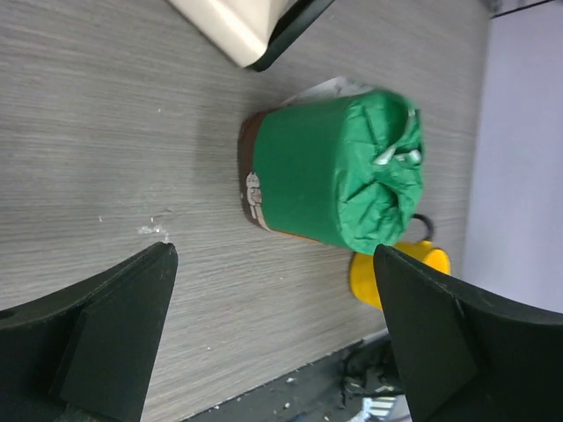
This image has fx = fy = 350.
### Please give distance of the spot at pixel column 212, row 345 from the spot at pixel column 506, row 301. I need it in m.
0.257 m

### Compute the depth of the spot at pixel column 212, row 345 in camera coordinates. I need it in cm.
29.7 cm

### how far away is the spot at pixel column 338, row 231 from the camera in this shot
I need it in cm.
22.4 cm

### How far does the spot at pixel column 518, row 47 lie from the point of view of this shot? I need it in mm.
595 mm

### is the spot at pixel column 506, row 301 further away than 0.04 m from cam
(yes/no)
yes

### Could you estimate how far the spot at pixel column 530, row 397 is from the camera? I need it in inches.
2.4 in

